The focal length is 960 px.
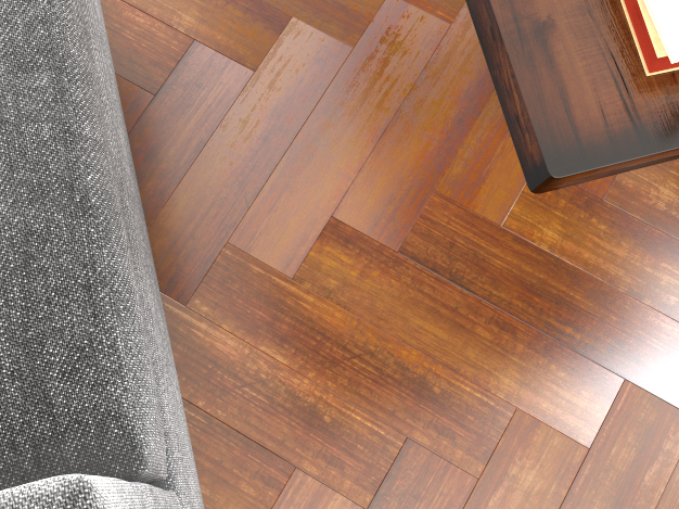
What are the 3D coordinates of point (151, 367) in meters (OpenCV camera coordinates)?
(-0.26, 0.16, 1.35)

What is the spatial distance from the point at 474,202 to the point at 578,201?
0.18m

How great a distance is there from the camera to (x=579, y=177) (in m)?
0.93

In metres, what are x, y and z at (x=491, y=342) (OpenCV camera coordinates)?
(0.26, 0.15, 1.63)

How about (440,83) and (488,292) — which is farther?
(440,83)

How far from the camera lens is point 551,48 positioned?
957mm

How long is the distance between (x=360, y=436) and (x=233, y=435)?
0.21 meters

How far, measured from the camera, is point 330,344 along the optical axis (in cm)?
164

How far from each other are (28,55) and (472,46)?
81 cm

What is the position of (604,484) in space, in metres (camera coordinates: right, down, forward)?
(0.43, 0.37, 1.56)

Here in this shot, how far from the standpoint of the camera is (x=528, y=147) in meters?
0.94

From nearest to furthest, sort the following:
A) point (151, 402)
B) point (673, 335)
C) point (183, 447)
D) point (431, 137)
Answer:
point (151, 402) → point (183, 447) → point (673, 335) → point (431, 137)

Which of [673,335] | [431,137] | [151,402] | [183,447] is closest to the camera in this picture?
[151,402]

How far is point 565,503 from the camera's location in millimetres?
1556

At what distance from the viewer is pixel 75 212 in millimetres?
1339

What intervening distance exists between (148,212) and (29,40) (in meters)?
0.40

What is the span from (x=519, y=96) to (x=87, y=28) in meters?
0.94

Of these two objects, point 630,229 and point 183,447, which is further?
point 630,229

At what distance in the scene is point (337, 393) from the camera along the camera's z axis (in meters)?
1.62

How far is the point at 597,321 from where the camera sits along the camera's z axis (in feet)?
5.38

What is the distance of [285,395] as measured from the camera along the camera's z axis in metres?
1.62

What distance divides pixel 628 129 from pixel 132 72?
1.12m

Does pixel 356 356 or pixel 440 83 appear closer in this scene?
pixel 356 356
